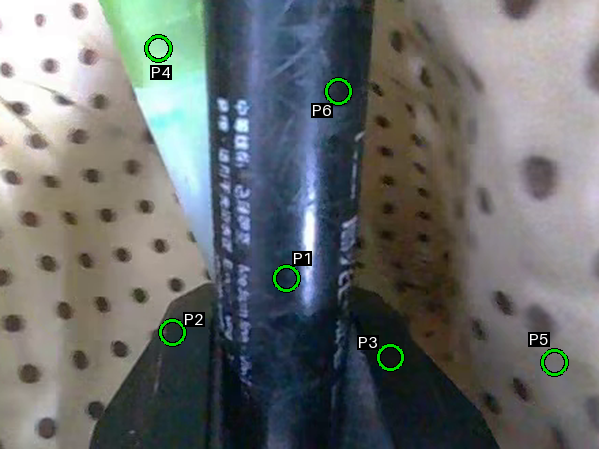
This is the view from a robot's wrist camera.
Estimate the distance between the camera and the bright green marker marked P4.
approx. 8.7 centimetres

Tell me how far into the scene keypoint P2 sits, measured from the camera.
approx. 7.3 centimetres

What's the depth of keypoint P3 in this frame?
approx. 7.2 centimetres

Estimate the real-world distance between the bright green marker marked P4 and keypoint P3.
approx. 6.0 centimetres

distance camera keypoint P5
approx. 7.2 centimetres

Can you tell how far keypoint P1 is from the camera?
approx. 6.6 centimetres

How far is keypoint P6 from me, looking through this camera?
approx. 6.2 centimetres

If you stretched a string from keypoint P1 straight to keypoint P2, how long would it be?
approx. 1.9 centimetres

